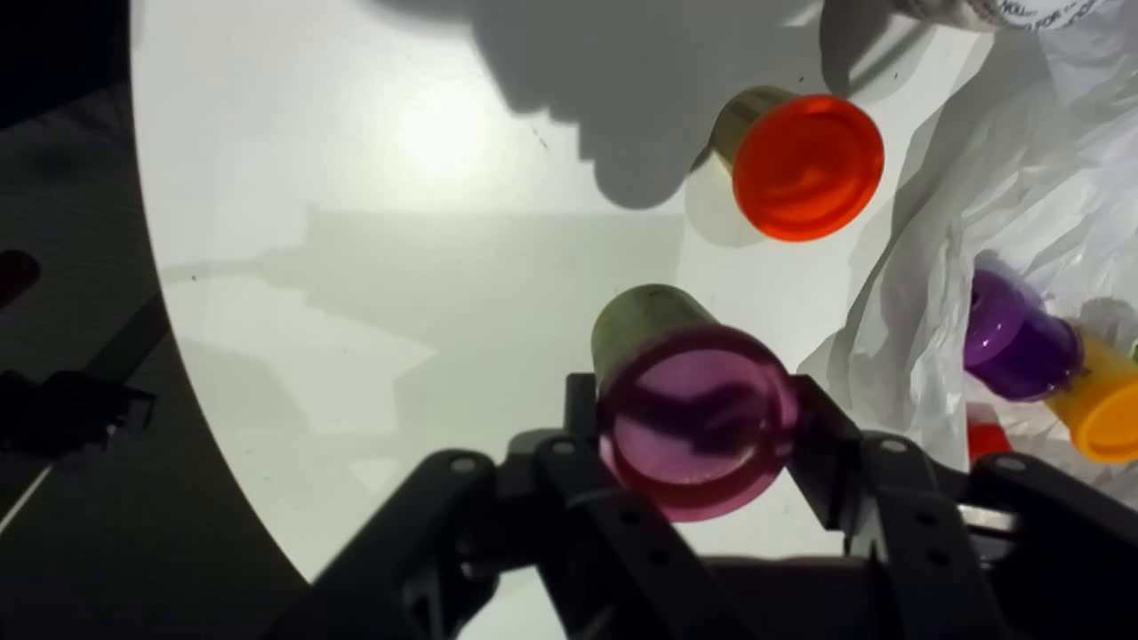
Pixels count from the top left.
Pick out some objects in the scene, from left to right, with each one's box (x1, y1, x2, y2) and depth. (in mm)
1. purple cup: [591, 284, 799, 522], 155 mm
2. orange cup: [710, 86, 884, 242], 228 mm
3. white plastic bag: [822, 0, 1138, 506], 227 mm
4. purple cup: [964, 269, 1083, 402], 296 mm
5. yellow cup: [1046, 328, 1138, 464], 296 mm

